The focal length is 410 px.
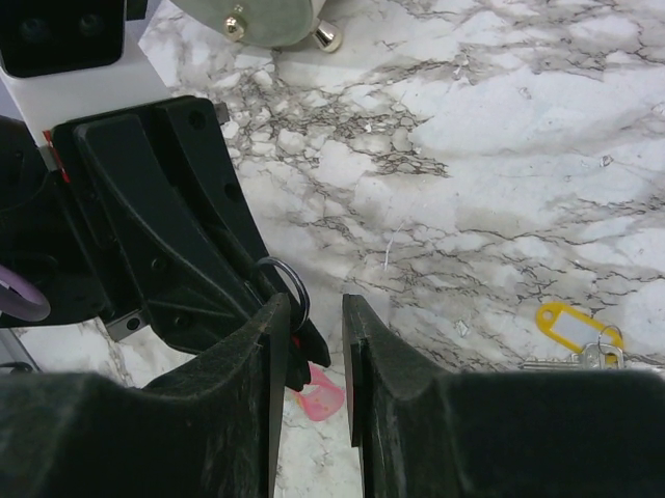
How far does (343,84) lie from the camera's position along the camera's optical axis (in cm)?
39.3

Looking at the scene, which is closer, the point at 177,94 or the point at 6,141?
the point at 6,141

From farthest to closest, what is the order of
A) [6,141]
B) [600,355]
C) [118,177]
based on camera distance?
[600,355], [6,141], [118,177]

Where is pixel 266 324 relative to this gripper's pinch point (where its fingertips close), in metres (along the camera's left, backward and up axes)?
(0.011, 0.040, -0.001)

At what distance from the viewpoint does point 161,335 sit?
0.18 metres

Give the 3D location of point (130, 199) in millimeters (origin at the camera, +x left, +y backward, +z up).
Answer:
(74, -148, 19)

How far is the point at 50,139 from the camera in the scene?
0.486 ft

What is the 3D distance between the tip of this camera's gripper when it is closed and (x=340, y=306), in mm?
180

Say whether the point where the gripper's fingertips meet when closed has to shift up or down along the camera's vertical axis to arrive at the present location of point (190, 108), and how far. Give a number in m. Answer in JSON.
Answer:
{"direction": "up", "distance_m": 0.076}

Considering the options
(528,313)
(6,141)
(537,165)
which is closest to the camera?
(6,141)

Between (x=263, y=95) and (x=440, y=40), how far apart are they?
0.19 meters

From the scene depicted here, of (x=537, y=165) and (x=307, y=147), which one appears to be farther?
(x=307, y=147)

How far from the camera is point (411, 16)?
0.38 m

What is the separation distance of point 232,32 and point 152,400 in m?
0.44

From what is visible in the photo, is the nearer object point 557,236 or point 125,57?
point 125,57

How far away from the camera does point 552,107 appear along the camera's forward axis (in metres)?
0.29

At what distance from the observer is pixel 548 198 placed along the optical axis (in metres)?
0.28

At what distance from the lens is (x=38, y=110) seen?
0.489ft

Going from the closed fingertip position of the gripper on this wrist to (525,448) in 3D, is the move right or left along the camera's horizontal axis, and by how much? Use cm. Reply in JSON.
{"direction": "right", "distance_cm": 2.1}

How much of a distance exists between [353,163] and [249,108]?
161 millimetres

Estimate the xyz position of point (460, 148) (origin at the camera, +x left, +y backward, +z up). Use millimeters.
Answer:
(-98, -316, 79)

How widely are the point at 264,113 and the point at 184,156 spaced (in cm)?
29.3

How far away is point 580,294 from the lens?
9.87 inches

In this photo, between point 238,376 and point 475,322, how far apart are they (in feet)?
0.76

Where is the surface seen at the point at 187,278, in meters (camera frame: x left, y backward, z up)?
(0.062, -0.172, -0.012)

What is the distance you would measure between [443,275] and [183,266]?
0.20m

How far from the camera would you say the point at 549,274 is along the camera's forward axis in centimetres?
26.2
